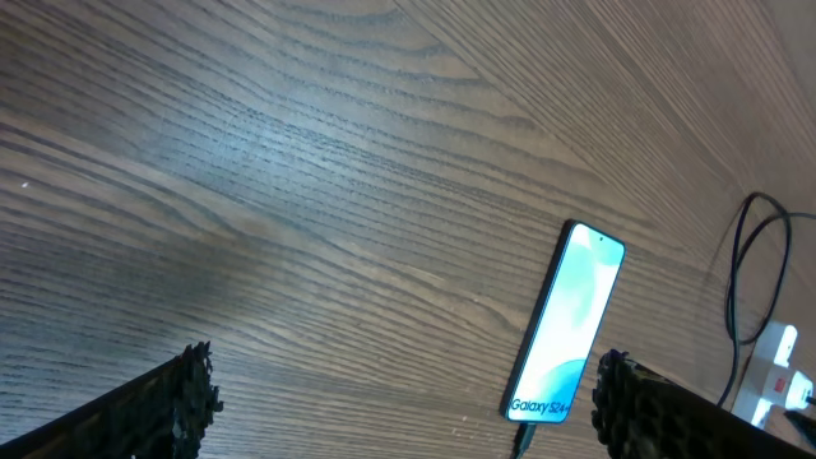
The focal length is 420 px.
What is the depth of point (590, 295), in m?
0.325
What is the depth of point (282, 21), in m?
0.184
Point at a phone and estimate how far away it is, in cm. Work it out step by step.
Position in the image: (588, 259)
Edge pixels: (529, 423), (597, 231)
Apparent size = sqrt((597 - 529)**2 + (423 - 231)**2) = 204 px
True size ~ 15.6 cm
Distance from the camera = focal length * true size / apparent size = 420 * 15.6 / 204 = 32.1 cm
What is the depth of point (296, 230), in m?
0.204
